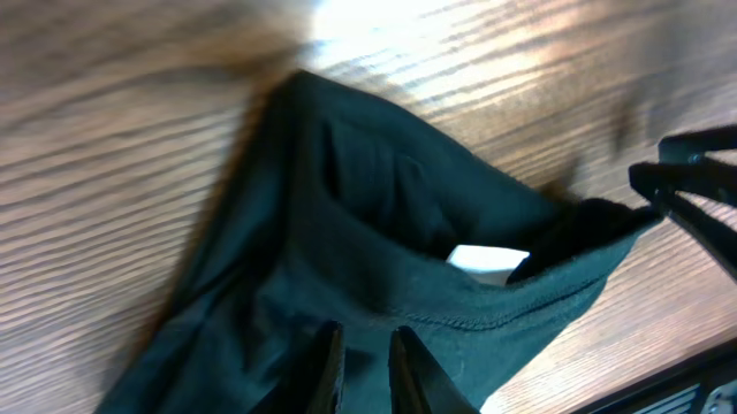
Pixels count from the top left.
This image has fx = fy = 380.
Q: Going 5 cm along the direction the fingers point: short of the dark fabric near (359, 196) still? Return JSON.
A: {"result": true}
Q: To center the dark fabric on the gripper's axis, what sideways and vertical motion is required in centimetres? Roughly is fine. Return JSON. Positive means left and up.
A: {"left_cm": 0, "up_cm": 1}
